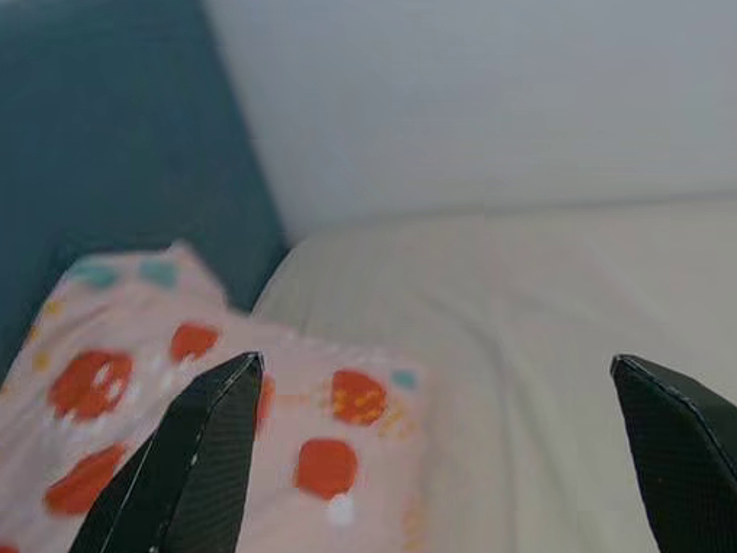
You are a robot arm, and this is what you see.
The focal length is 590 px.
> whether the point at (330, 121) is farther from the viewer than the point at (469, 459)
Yep.
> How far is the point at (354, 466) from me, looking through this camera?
43.8 centimetres.
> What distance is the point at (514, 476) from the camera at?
54.0 centimetres.
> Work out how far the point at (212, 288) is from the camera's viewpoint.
67.0 centimetres.
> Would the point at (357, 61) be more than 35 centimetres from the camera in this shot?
Yep.
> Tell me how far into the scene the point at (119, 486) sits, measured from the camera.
7.5 centimetres.
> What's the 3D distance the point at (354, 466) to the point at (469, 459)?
17.4 centimetres.
